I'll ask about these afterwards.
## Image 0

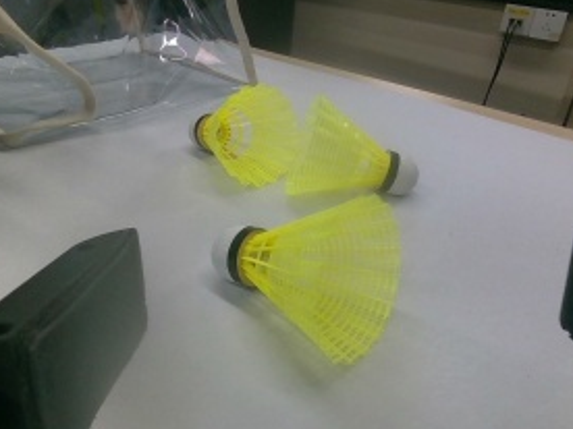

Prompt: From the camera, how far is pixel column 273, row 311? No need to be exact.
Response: The depth is 8 inches.

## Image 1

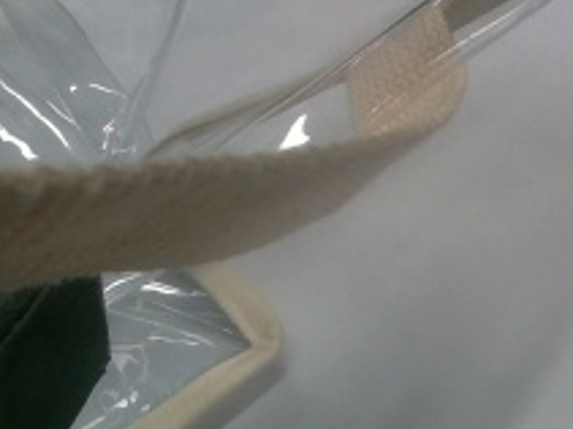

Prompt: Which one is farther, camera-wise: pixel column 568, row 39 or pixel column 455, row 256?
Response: Pixel column 568, row 39 is the more distant one.

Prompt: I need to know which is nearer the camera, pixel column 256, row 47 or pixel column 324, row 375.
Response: The nearer one is pixel column 324, row 375.

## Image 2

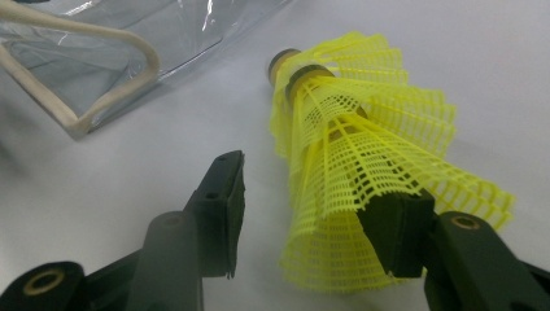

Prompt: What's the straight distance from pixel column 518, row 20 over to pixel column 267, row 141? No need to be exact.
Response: roughly 7 inches

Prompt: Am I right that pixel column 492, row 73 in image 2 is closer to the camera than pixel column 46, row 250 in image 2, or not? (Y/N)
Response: N

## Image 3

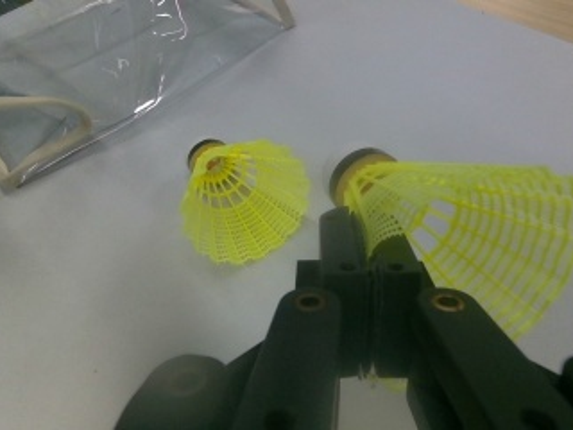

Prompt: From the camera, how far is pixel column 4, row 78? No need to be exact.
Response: Maybe 14 inches.

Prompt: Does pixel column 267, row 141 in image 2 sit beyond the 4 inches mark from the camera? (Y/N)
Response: Y

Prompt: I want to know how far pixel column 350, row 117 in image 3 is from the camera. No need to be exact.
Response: It's roughly 10 inches from the lens.

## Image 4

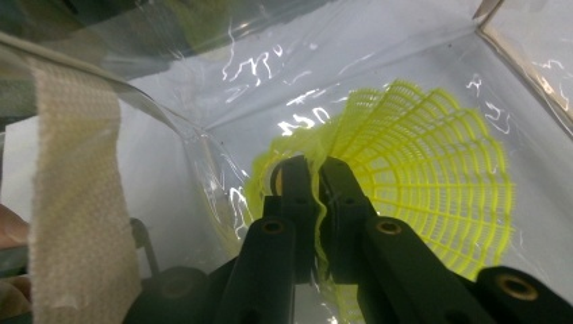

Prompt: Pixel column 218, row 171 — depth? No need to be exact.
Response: Close to 8 inches.

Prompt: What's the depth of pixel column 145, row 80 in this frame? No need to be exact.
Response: It's about 10 inches away.

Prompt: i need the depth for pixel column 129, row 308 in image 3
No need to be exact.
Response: I'd say 8 inches.

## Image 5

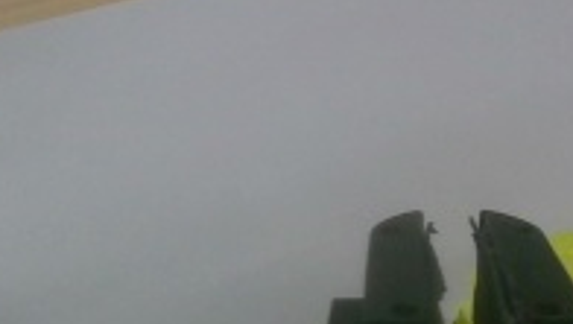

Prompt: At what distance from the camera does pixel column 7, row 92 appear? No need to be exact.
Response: Roughly 10 inches.

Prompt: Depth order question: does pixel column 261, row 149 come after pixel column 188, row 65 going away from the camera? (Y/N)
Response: N

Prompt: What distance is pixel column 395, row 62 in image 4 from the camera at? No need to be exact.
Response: Pixel column 395, row 62 in image 4 sits about 9 inches away.

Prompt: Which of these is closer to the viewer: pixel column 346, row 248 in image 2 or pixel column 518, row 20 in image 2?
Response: Pixel column 346, row 248 in image 2 is closer to the camera.

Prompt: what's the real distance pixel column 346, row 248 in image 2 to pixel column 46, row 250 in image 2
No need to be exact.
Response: Roughly 6 inches in a straight line.

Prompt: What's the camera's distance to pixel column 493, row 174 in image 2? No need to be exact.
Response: It's about 5 inches away.

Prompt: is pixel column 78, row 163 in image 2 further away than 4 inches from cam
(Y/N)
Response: Y

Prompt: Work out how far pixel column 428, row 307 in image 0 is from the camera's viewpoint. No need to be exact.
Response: Approximately 8 inches.

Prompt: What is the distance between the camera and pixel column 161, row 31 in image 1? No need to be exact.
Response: 12 inches or so.

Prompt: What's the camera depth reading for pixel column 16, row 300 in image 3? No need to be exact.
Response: It's 9 inches away.

